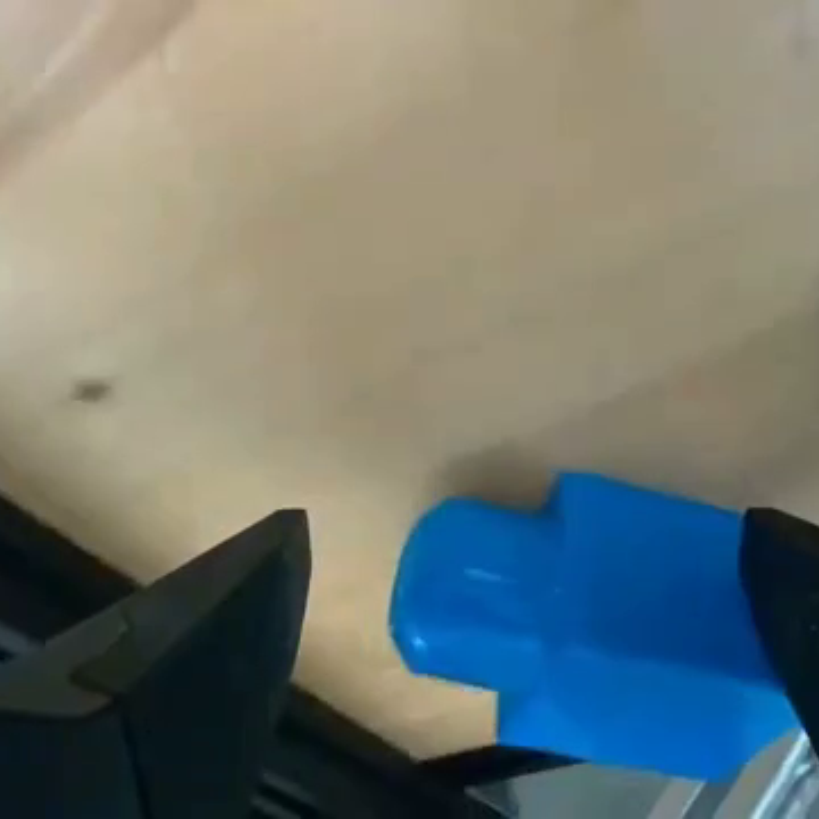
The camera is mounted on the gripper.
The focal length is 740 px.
Could you work out the full three-part move from my fingertips to the blue block at (569,606)? Roughly is fine. -> The gripper-frame move from the fingertips to the blue block at (569,606) is 1 cm to the right, 0 cm down and 1 cm back.
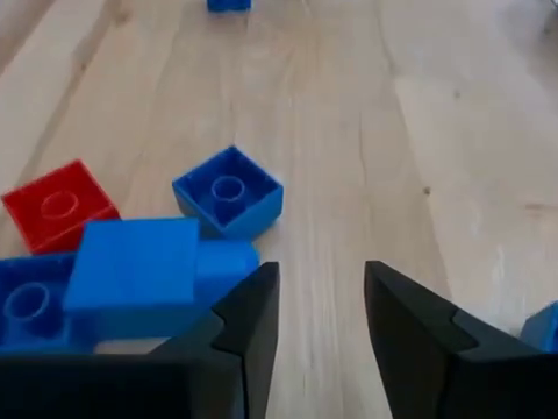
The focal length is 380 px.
Could you work out the full three-part move from my fingertips to the small blue block at (228,192)? Roughly is fine. -> The gripper-frame move from the fingertips to the small blue block at (228,192) is 3 cm to the left, 1 cm up and 5 cm forward.
